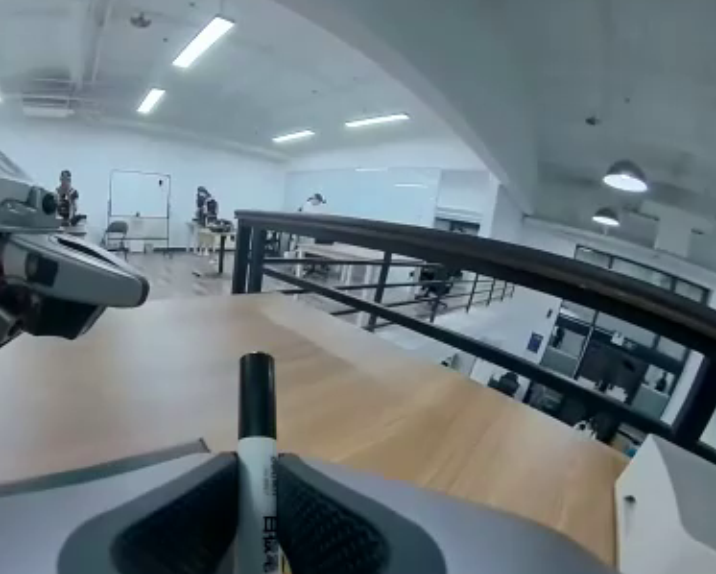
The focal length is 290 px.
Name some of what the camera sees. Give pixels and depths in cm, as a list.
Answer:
- marker pen (256, 544): 7.9 cm

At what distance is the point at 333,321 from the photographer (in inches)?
29.20

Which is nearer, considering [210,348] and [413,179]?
[210,348]

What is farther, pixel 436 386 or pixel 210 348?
pixel 436 386

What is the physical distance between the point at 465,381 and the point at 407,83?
2340 mm

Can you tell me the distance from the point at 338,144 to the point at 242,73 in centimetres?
251.8

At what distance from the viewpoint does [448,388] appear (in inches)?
20.06

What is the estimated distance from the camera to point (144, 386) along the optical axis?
295 mm

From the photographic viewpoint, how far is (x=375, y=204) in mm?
5685

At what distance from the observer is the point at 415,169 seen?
211.29 inches

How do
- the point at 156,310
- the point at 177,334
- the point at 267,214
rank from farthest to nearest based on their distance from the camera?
the point at 267,214, the point at 156,310, the point at 177,334

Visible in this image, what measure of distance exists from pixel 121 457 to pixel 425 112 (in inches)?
225.22

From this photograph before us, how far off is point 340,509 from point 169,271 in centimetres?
502.9

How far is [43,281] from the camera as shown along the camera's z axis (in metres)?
0.118

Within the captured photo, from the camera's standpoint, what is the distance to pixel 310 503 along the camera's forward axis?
7.7 cm

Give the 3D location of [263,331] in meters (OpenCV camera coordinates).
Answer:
(-0.194, 0.093, 0.584)

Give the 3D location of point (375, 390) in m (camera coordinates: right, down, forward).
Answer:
(0.032, 0.160, 0.449)

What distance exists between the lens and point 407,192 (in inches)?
214.66
